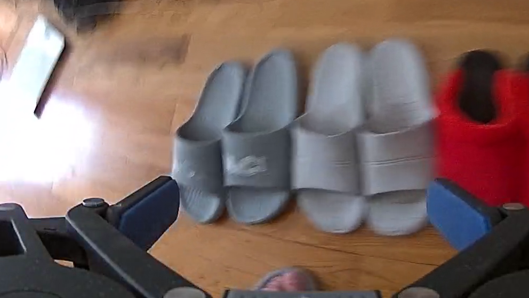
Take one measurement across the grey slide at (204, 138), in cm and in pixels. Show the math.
True size ≈ 24.1 cm
Opposite edges: (191, 217), (217, 66)
Apparent size = √((217 − 191)² + (217 − 66)²) = 153 px
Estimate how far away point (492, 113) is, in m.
0.430
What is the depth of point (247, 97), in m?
0.588
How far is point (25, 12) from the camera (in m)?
1.132
